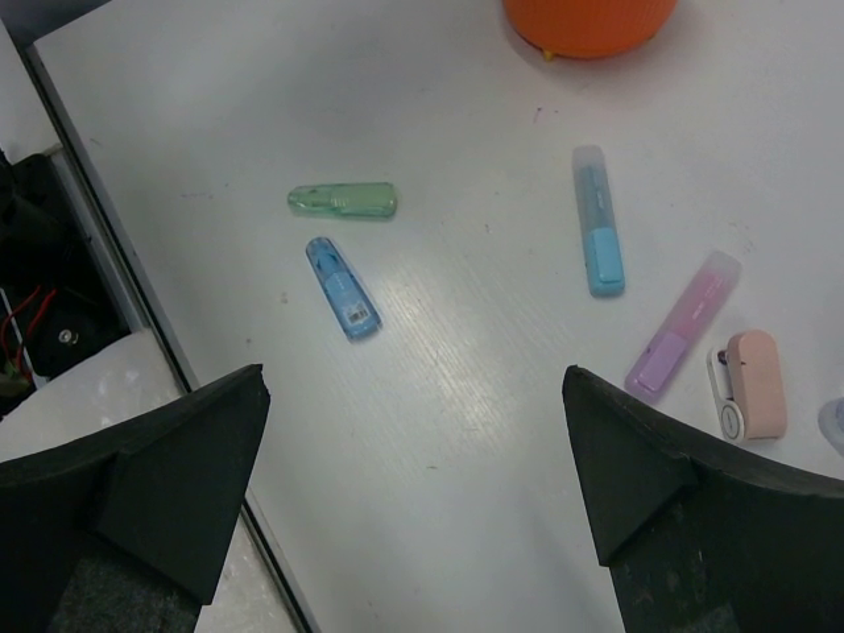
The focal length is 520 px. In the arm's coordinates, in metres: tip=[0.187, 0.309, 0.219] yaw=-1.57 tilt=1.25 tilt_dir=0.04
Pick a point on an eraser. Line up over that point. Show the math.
Eraser: pixel (754, 385)
Going straight down, the gripper lands at: (458, 457)
Error right in the picture ≈ 0.176 m
Error up in the picture ≈ 0.035 m
Picture right, in the arm's axes = (cos(yaw), sin(yaw)) = (cos(-1.57), sin(-1.57)) = (0.001, -1.000)
Picture up, in the arm's axes = (-sin(yaw), cos(yaw)) = (1.000, 0.001)
Move = error right · picture right + error up · picture up = 0.176 · (0.001, -1.000) + 0.035 · (1.000, 0.001) = (0.035, -0.176) m
Target = tip + move = (0.187, 0.309) + (0.035, -0.176) = (0.222, 0.133) m
Length of the move = √(0.035² + (-0.176)²) = 0.179 m
Lined up to begin with (within 0.02 m)? 0.179 ≥ 0.02, so no
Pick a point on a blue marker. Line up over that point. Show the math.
Blue marker: pixel (599, 238)
Going straight down, the gripper lands at: (458, 457)
Error right in the picture ≈ 0.101 m
Error up in the picture ≈ 0.146 m
Picture right, in the arm's axes = (cos(yaw), sin(yaw)) = (cos(-1.57), sin(-1.57)) = (0.001, -1.000)
Picture up, in the arm's axes = (-sin(yaw), cos(yaw)) = (1.000, 0.001)
Move = error right · picture right + error up · picture up = 0.101 · (0.001, -1.000) + 0.146 · (1.000, 0.001) = (0.146, -0.101) m
Target = tip + move = (0.187, 0.309) + (0.146, -0.101) = (0.333, 0.208) m
Length of the move = √(0.146² + (-0.101)²) = 0.178 m
Lined up to begin with (within 0.02 m)? 0.178 ≥ 0.02, so no
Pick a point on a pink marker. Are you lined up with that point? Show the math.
Pink marker: pixel (683, 323)
Going straight down, the gripper lands at: (458, 457)
Error right in the picture ≈ 0.151 m
Error up in the picture ≈ 0.083 m
Picture right, in the arm's axes = (cos(yaw), sin(yaw)) = (cos(-1.57), sin(-1.57)) = (0.001, -1.000)
Picture up, in the arm's axes = (-sin(yaw), cos(yaw)) = (1.000, 0.001)
Move = error right · picture right + error up · picture up = 0.151 · (0.001, -1.000) + 0.083 · (1.000, 0.001) = (0.083, -0.151) m
Target = tip + move = (0.187, 0.309) + (0.083, -0.151) = (0.270, 0.158) m
Length of the move = √(0.083² + (-0.151)²) = 0.172 m
Lined up (within 0.02 m)? 0.172 ≥ 0.02, so no
